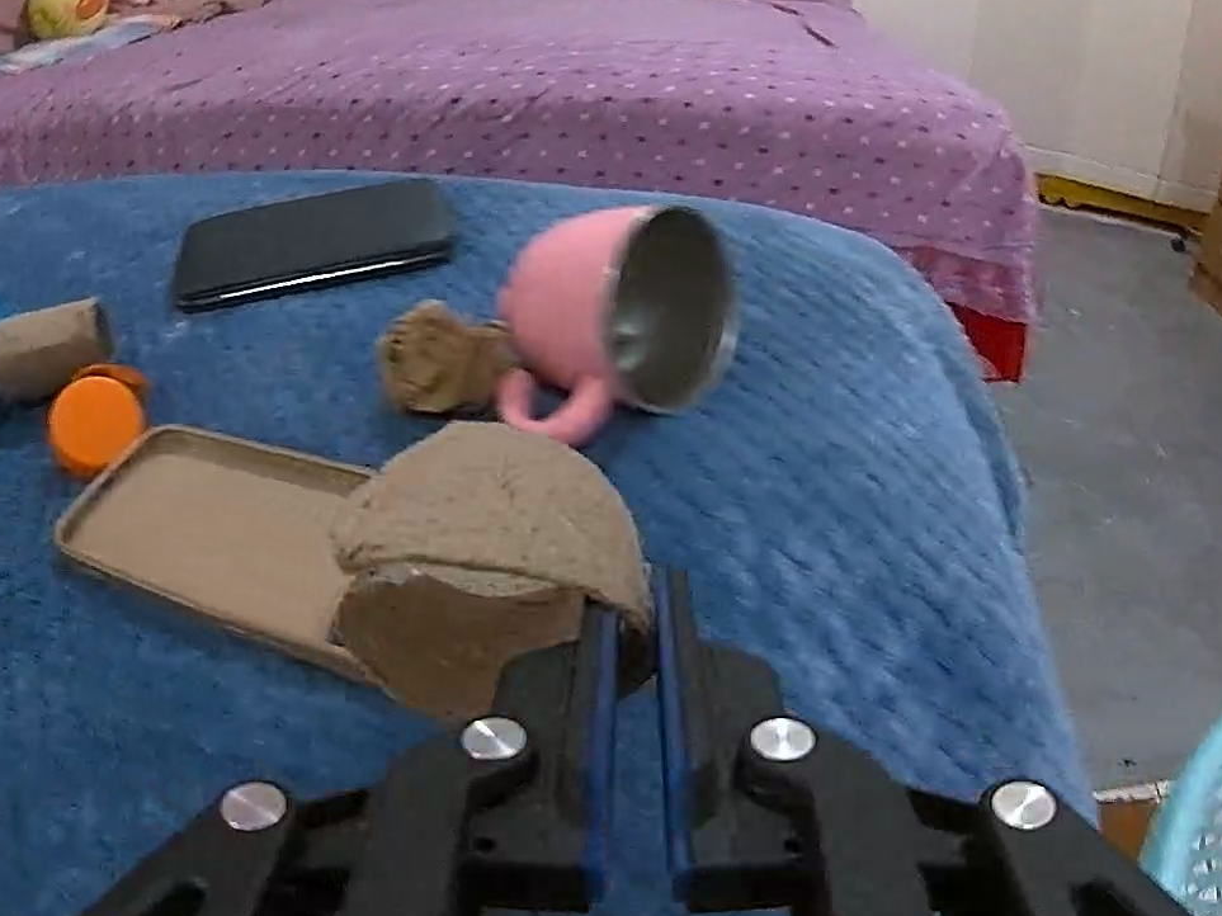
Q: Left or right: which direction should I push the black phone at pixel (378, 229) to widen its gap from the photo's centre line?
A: left
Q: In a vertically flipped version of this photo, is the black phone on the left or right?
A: left
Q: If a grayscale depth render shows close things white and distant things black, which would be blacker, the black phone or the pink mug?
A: the black phone
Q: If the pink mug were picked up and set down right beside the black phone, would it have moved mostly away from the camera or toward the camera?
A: away from the camera
